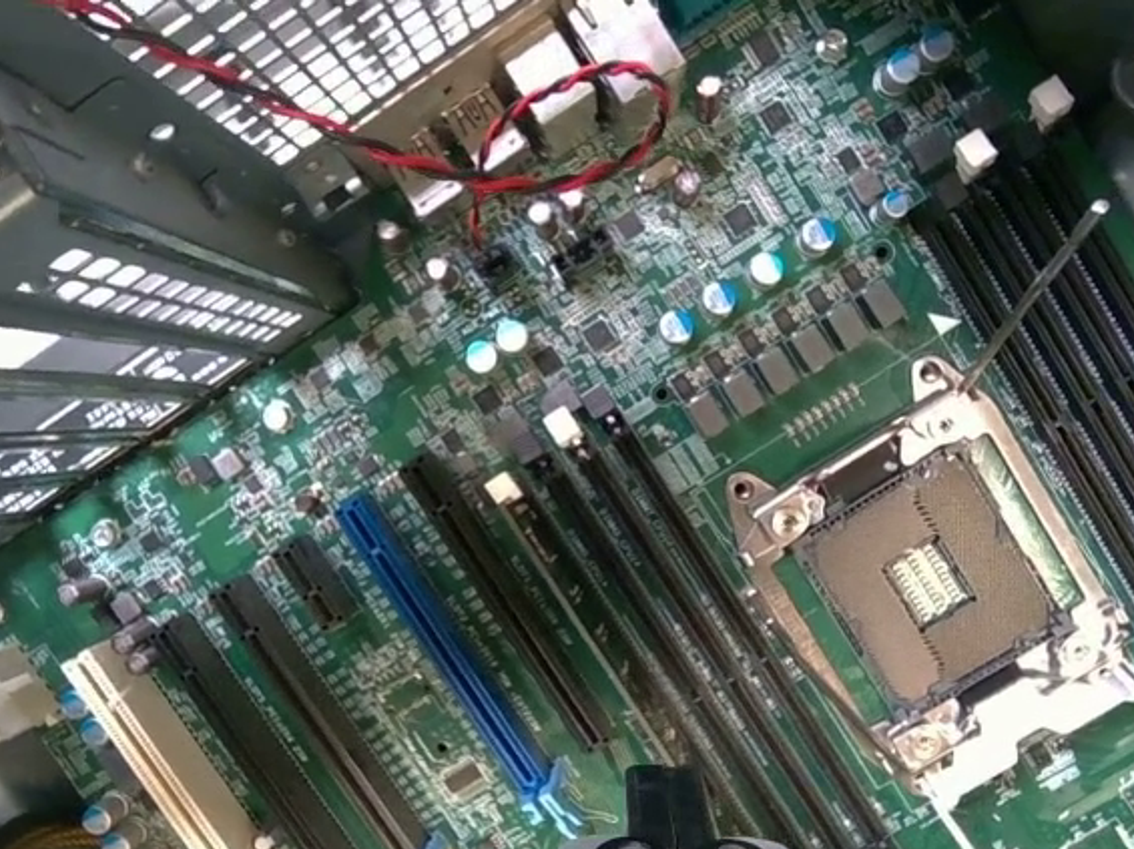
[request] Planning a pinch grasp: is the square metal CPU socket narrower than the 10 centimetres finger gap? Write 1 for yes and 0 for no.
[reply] 1
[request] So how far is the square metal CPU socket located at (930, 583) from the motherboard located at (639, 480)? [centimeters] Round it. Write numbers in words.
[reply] Eight centimetres
